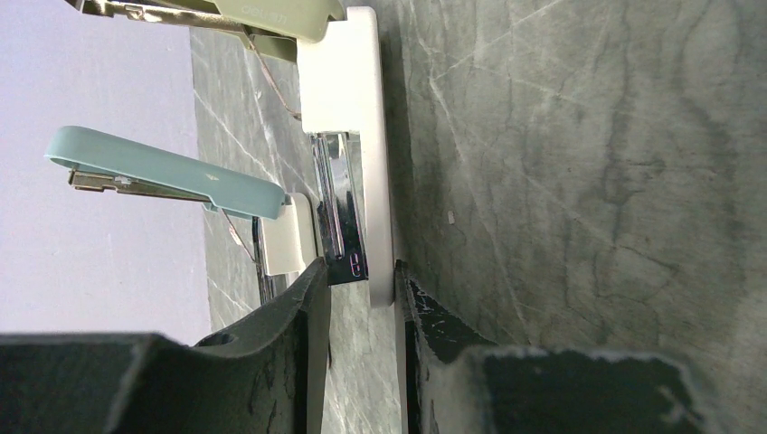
Question: left/right distance from the fingertips to the stapler near (310, 33)
Reply in plain English.
Answer: Just about 1.8 cm left.

Question: remaining TCP advance to the stapler near (310, 33)? Reply in plain English.
Answer: About 4.8 cm, forward only.

